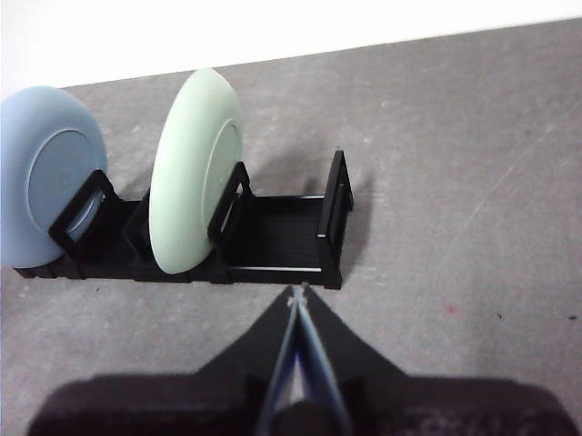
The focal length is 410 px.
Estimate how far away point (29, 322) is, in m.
0.458
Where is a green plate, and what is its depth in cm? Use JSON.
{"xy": [193, 173], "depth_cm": 32.4}
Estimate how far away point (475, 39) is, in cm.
66.1
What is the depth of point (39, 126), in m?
0.405
